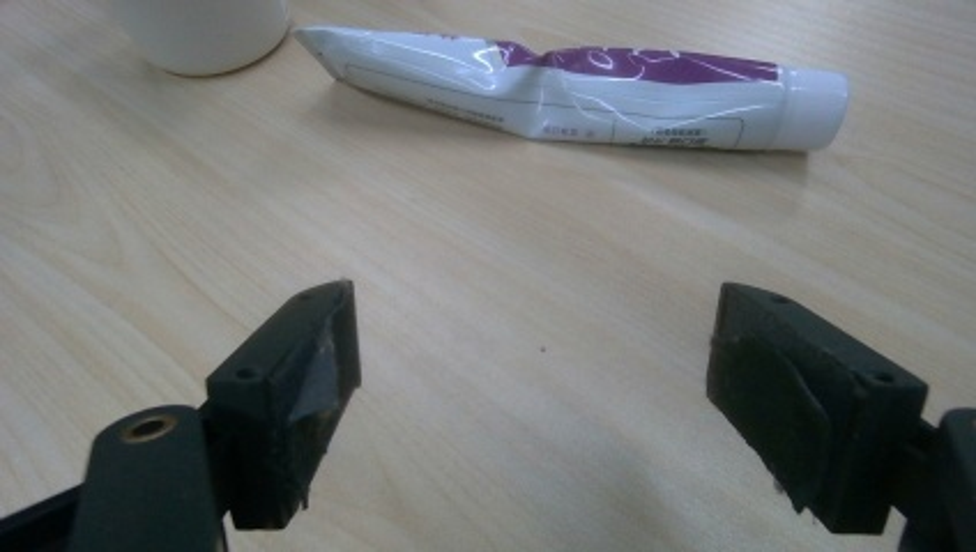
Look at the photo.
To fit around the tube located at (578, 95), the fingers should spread 1.3 inches.
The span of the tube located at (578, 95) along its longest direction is 7.5 inches.
